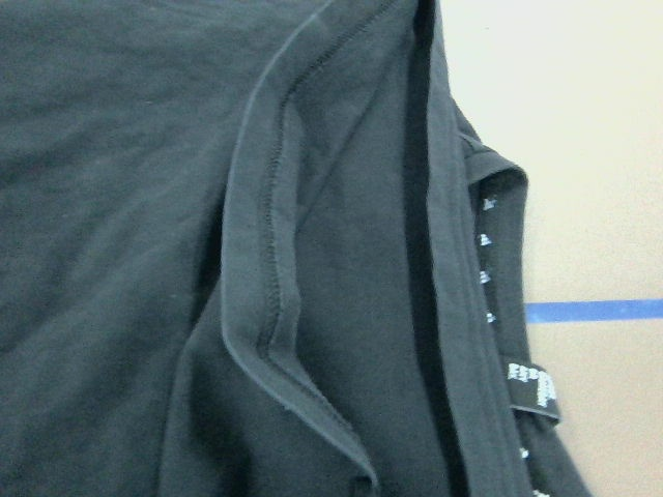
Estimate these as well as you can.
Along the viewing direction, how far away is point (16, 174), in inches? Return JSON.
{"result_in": 9.0}
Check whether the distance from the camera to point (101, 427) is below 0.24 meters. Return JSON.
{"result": true}
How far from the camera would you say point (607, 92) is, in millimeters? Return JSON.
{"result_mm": 296}
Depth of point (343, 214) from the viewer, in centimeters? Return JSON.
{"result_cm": 23.5}
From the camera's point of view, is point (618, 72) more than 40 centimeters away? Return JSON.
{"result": false}
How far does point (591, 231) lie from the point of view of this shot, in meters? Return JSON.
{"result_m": 0.255}
